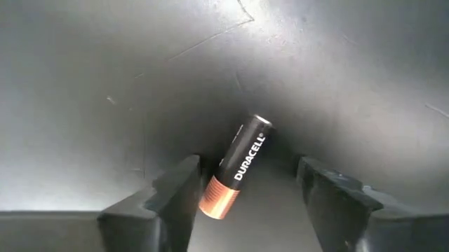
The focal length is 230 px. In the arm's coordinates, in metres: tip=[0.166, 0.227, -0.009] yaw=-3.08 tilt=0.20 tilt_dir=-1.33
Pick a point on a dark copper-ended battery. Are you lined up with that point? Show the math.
Dark copper-ended battery: pixel (237, 168)
Spot straight below the gripper: (248, 166)
Offset right in the image ≈ -0.005 m
Offset up in the image ≈ 0.000 m
Image right, in the arm's axes = (cos(yaw), sin(yaw)) = (cos(-3.08), sin(-3.08)) = (-0.998, -0.062)
Image up, in the arm's axes = (-sin(yaw), cos(yaw)) = (0.062, -0.998)
Move = offset right × image right + offset up × image up = -0.005 × (-0.998, -0.062) + 0.000 × (0.062, -0.998) = (0.005, 0.000) m
New position = tip + move = (0.166, 0.227) + (0.005, 0.000) = (0.171, 0.227) m
Length of the move = √(0.005² + 0.000²) = 0.005 m
Lined up (within 0.02 m)? 0.005 < 0.02, so yes
